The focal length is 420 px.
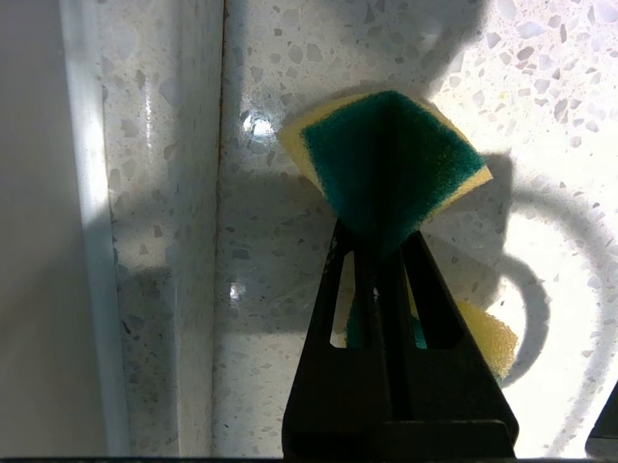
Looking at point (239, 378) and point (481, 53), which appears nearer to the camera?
point (481, 53)

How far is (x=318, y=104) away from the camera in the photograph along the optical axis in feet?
0.337

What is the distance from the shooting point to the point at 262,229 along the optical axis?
0.385 ft

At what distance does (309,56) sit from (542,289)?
98 millimetres

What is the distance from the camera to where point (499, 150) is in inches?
4.29

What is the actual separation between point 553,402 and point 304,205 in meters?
0.115

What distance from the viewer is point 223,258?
0.120 metres

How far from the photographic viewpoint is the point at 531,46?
9.8cm

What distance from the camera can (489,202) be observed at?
4.54 inches

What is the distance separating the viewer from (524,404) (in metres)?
0.141

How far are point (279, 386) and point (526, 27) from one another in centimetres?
12.2

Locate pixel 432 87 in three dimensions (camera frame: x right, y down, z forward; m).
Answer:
(0.031, -0.036, 0.102)

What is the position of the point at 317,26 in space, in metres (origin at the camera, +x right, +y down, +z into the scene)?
(0.002, -0.047, 0.096)

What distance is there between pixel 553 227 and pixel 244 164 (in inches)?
3.58

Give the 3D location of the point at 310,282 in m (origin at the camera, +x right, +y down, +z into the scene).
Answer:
(0.001, 0.015, 0.122)

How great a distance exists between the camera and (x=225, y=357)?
5.08 inches

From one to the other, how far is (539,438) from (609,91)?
0.123 metres

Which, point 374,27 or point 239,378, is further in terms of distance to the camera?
point 239,378

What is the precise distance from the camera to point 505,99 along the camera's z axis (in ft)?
0.340
